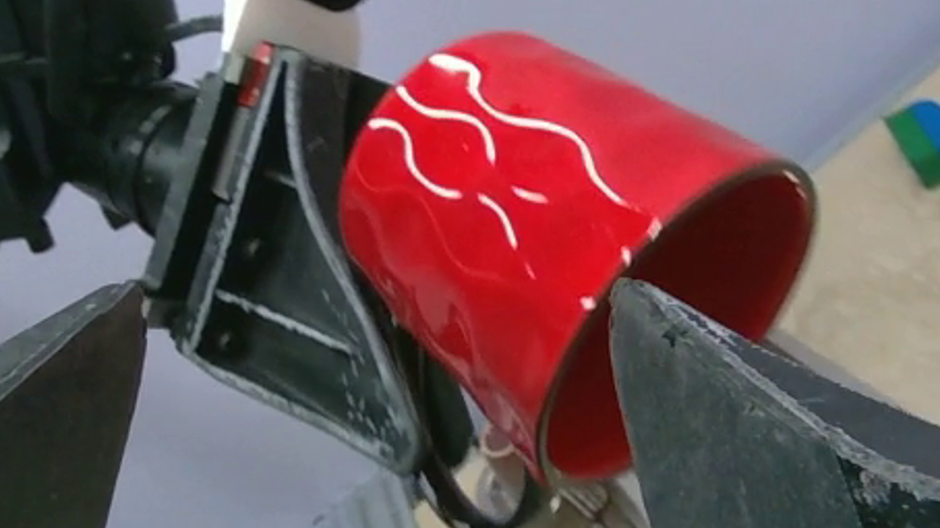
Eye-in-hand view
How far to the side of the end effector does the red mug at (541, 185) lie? right by 35 mm
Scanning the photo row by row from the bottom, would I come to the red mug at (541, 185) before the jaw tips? no
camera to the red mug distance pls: around 182 mm
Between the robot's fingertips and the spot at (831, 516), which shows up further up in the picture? the robot's fingertips
